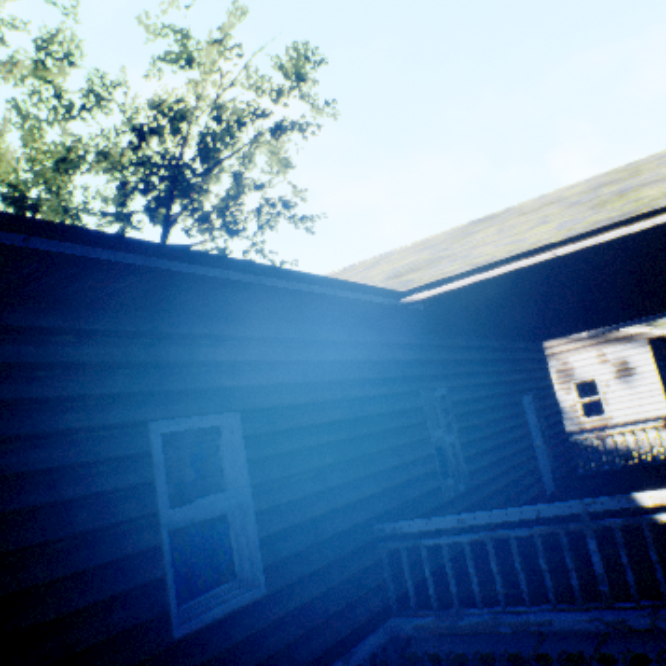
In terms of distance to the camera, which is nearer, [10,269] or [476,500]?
[10,269]

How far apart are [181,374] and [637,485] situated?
10.4 m

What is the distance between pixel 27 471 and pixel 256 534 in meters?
2.19

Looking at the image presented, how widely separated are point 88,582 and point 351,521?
3.21 meters

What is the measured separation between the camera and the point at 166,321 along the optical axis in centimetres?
532

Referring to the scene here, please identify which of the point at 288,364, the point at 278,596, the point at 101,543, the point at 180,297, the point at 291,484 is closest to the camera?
the point at 101,543

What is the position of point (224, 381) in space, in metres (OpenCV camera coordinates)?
(-1.01, 0.44, 5.73)

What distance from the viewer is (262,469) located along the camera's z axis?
586 cm

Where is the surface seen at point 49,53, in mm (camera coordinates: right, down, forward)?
(-9870, -9789, 20687)

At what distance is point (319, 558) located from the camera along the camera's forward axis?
624 centimetres

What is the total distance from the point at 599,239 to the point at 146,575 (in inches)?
183

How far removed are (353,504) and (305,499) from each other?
884 millimetres

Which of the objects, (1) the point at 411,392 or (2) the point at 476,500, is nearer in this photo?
(1) the point at 411,392

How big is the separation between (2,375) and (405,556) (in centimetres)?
471

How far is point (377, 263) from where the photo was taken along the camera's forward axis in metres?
11.1

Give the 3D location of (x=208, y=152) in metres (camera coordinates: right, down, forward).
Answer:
(-5.77, -8.43, 27.48)

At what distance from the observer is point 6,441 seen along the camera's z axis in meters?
4.00

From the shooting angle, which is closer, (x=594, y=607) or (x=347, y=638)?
(x=594, y=607)

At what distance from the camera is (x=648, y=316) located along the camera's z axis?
14.7 meters

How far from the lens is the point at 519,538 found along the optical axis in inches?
387

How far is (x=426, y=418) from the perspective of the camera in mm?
8997

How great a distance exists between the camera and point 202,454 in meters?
8.63

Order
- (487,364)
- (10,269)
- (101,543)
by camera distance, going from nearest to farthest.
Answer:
(10,269) → (101,543) → (487,364)
